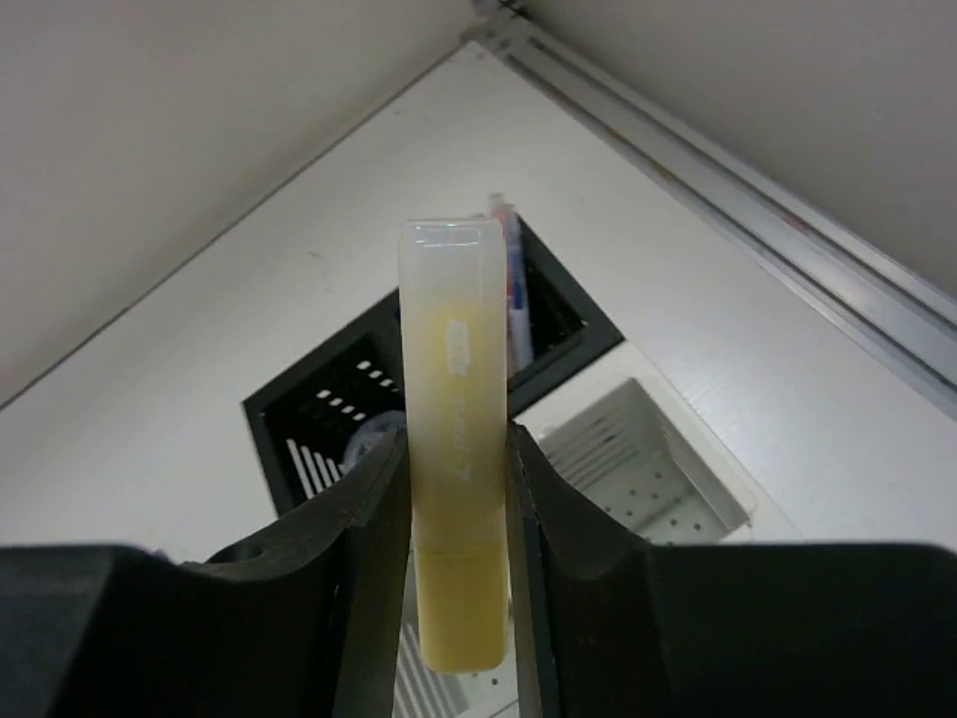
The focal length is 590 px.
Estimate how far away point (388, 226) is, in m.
0.54
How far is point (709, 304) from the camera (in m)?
0.39
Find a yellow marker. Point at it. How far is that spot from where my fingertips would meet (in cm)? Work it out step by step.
Where the fingertips would meet: at (460, 440), depth ≈ 14.9 cm
Yellow marker: at (450, 258), depth ≈ 13.4 cm
Forward = object depth - fingertip depth = 13.4 - 14.9 = -1.5 cm
Right of the fingertips ≈ -0.2 cm
Down from the fingertips ≈ -4.3 cm
Straight-line distance = √(forward² + right² + down²) = √((-1.5)² + (-0.2)² + (-4.3)²) = 4.6 cm
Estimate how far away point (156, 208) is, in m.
0.60
